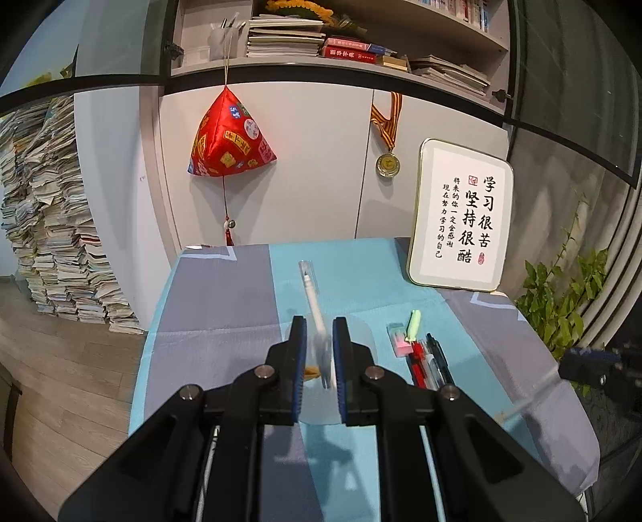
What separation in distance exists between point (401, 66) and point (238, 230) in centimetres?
66.3

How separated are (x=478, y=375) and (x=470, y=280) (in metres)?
0.178

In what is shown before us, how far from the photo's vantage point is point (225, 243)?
25.98 inches

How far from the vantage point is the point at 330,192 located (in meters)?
0.628

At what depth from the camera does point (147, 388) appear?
0.196m

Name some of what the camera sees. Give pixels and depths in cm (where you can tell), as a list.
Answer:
- red ornament [229, 137]: 38.1 cm
- white pen [311, 293]

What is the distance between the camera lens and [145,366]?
0.217 m

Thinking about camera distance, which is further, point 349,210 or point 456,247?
point 349,210

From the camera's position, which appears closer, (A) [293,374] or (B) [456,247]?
(A) [293,374]

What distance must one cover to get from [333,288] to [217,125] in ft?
1.194

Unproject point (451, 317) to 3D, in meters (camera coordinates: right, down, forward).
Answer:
(0.192, 0.083, 0.323)

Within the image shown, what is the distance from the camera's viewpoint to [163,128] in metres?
0.435

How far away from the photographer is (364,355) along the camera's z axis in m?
0.090

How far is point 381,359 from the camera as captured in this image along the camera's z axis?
269 mm

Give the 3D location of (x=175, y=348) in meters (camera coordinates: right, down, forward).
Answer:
(-0.178, 0.105, 0.247)

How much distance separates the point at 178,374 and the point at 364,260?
338 millimetres

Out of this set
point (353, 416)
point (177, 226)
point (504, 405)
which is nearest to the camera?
point (353, 416)

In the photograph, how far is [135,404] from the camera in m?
0.175
